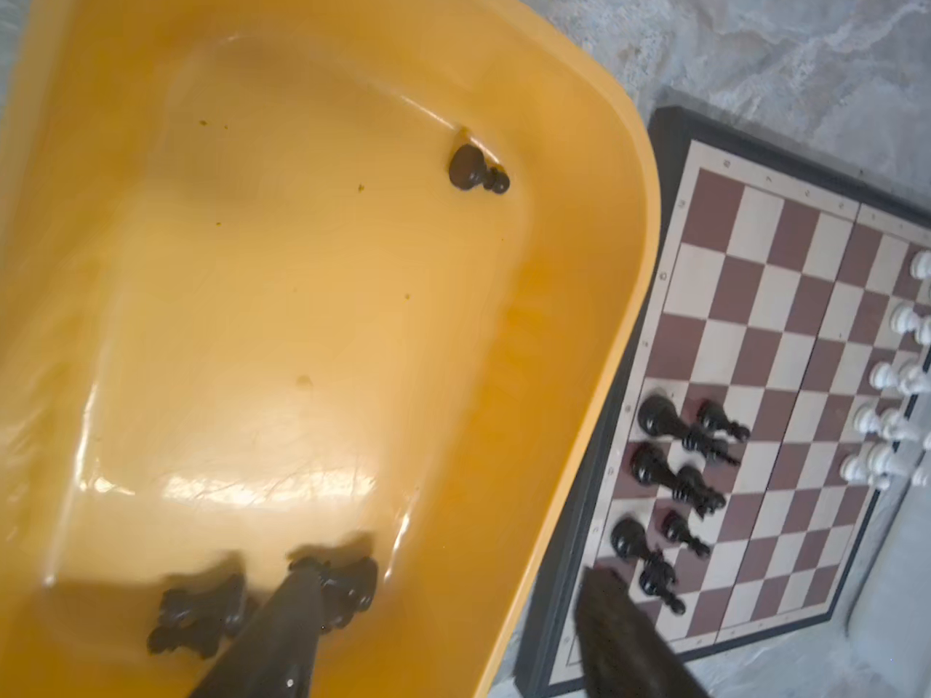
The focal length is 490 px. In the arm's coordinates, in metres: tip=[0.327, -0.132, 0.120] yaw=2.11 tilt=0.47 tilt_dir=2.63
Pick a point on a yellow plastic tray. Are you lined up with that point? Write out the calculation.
Yellow plastic tray: at (276, 348)
Going straight down, the gripper lands at: (329, 388)
Error right in the image ≈ -0.019 m
Error up in the image ≈ 0.017 m
Image right, in the arm's axes = (cos(yaw), sin(yaw)) = (cos(2.11), sin(2.11)) = (-0.513, 0.858)
Image up, in the arm's axes = (-sin(yaw), cos(yaw)) = (-0.858, -0.513)
Move = error right × image right + error up × image up = -0.019 × (-0.513, 0.858) + 0.017 × (-0.858, -0.513) = (-0.005, -0.025) m
Goal = tip + move = (0.327, -0.132) + (-0.005, -0.025) = (0.322, -0.157) m
Length of the move = √((-0.005)² + (-0.025)²) = 0.025 m
Lined up (within 0.02 m)? 0.025 ≥ 0.02, so no
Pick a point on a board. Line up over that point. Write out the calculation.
Board: at (780, 284)
Going straight down, the gripper lands at: (329, 388)
Error right in the image ≈ 0.237 m
Error up in the image ≈ 0.025 m
Image right, in the arm's axes = (cos(yaw), sin(yaw)) = (cos(2.11), sin(2.11)) = (-0.513, 0.858)
Image up, in the arm's axes = (-sin(yaw), cos(yaw)) = (-0.858, -0.513)
Move = error right × image right + error up × image up = 0.237 × (-0.513, 0.858) + 0.025 × (-0.858, -0.513) = (-0.143, 0.191) m
Goal = tip + move = (0.327, -0.132) + (-0.143, 0.191) = (0.184, 0.059) m
Length of the move = √((-0.143)² + 0.191²) = 0.239 m
Lined up before the move (within 0.02 m)? 0.239 ≥ 0.02, so no
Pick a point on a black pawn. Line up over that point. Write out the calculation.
Black pawn: at (678, 533)
Going straight down, the gripper lands at: (329, 388)
Error right in the image ≈ 0.179 m
Error up in the image ≈ -0.100 m
Image right, in the arm's axes = (cos(yaw), sin(yaw)) = (cos(2.11), sin(2.11)) = (-0.513, 0.858)
Image up, in the arm's axes = (-sin(yaw), cos(yaw)) = (-0.858, -0.513)
Move = error right × image right + error up × image up = 0.179 × (-0.513, 0.858) + (-0.100) × (-0.858, -0.513) = (-0.006, 0.205) m
Goal = tip + move = (0.327, -0.132) + (-0.006, 0.205) = (0.321, 0.073) m
Length of the move = √((-0.006)² + 0.205²) = 0.205 m
Lined up before the move (within 0.02 m)? 0.205 ≥ 0.02, so no
